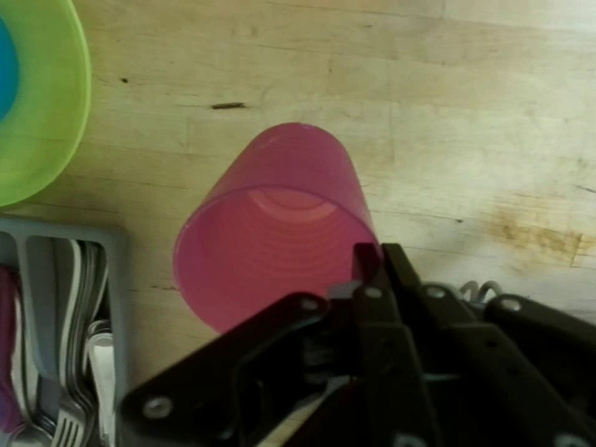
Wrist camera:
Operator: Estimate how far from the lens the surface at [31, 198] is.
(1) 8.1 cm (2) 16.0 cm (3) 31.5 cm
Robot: 3
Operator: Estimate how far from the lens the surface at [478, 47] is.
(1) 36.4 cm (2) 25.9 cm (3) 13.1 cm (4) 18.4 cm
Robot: 2
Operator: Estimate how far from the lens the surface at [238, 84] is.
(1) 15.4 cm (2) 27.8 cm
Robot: 2
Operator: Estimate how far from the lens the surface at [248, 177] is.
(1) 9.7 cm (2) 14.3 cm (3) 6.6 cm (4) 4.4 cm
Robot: 2
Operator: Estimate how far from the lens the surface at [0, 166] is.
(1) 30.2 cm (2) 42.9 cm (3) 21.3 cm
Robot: 1
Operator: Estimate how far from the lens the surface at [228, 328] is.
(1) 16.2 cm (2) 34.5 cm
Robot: 1
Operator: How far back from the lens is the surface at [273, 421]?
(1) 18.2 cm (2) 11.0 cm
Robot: 2
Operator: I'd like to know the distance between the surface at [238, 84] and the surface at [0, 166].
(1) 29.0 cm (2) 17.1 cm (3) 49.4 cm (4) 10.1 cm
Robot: 2
